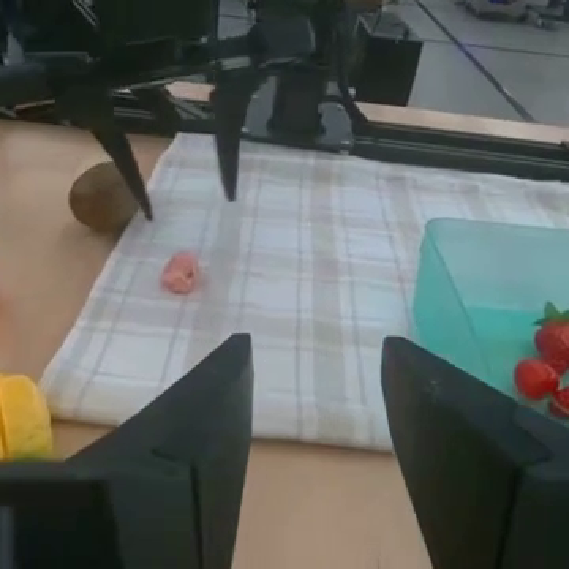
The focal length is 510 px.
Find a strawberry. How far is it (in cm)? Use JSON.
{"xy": [538, 380], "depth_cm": 30.4}
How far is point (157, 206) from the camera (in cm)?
45.0
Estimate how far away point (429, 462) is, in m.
0.081
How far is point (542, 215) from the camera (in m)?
0.499
